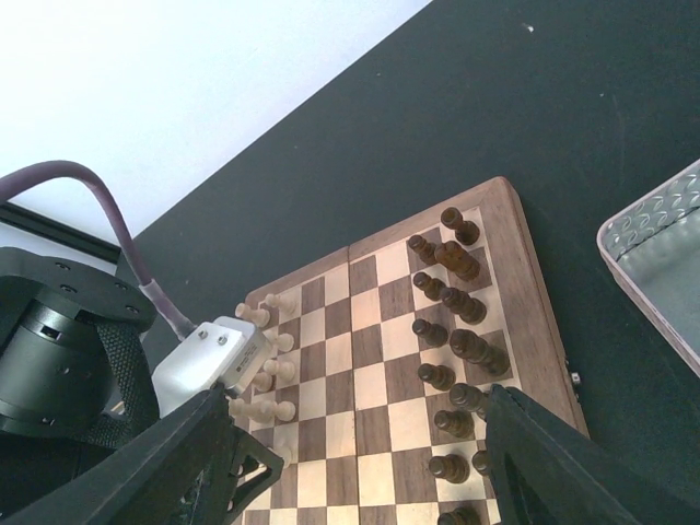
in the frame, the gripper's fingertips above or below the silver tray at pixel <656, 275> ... below
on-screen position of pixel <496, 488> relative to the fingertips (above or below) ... below
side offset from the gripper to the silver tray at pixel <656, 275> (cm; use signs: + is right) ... 17
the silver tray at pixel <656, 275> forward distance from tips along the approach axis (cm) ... 14
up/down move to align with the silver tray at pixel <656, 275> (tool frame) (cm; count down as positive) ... 4
